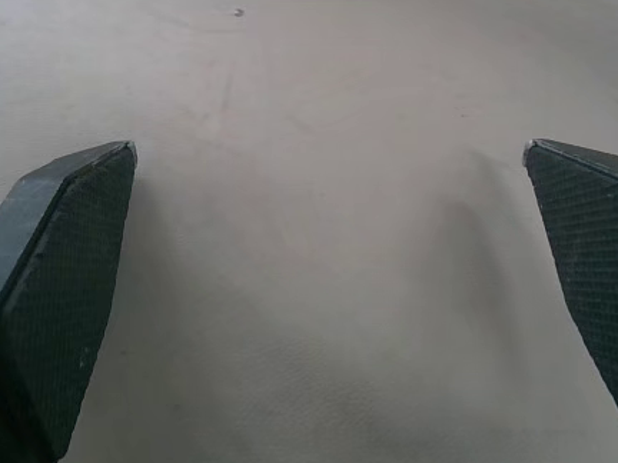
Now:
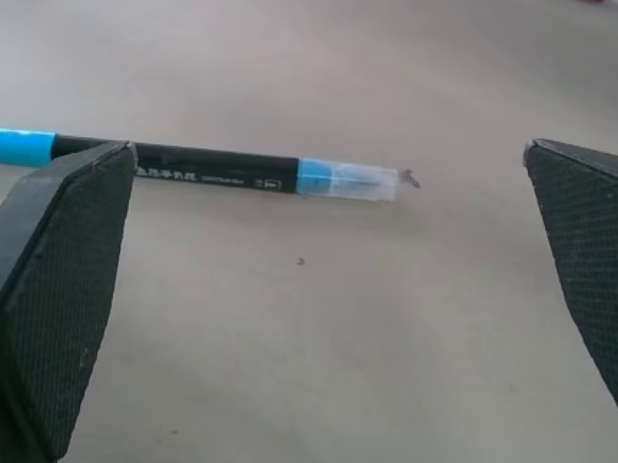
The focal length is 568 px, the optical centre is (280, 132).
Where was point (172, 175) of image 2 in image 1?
out of view
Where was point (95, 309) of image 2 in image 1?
on the gripper
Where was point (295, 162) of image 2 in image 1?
out of view
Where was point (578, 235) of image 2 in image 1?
on the gripper
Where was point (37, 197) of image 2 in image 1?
on the gripper
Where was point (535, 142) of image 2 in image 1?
on the gripper
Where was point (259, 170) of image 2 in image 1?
out of view
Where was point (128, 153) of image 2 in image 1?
on the gripper
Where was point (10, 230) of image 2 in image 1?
on the gripper
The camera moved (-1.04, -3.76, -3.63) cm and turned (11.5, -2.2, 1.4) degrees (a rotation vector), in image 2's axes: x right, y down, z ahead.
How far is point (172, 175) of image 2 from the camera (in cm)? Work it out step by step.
Same point in image 1: out of view, so can't triangulate
Depth ≈ 17.7 cm
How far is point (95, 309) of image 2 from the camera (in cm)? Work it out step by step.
Same point in image 1: it moves with the camera, so can't triangulate
Depth ≈ 8.0 cm
